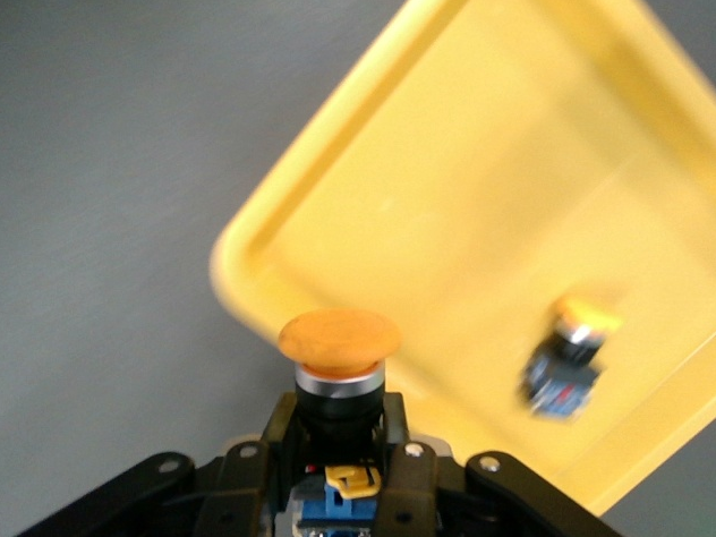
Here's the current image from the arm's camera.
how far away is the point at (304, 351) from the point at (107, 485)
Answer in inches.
2.4
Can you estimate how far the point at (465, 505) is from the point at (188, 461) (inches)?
2.8
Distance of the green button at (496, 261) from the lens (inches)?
no green button in view
